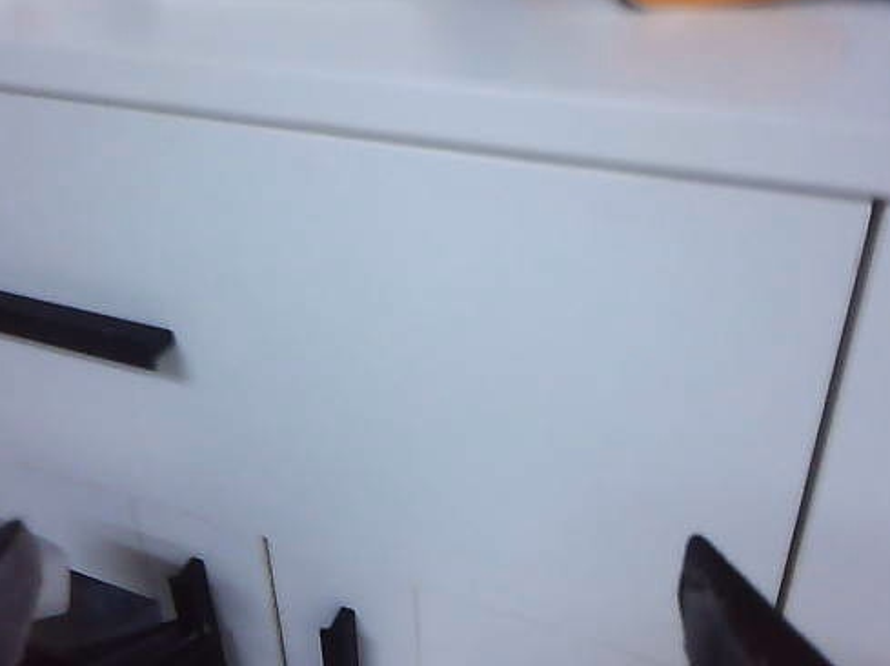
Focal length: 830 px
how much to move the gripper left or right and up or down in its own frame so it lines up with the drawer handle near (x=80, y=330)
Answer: 12.7 cm to the left and 11.5 cm down.
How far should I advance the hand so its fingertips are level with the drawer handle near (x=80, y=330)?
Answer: 18.1 cm.
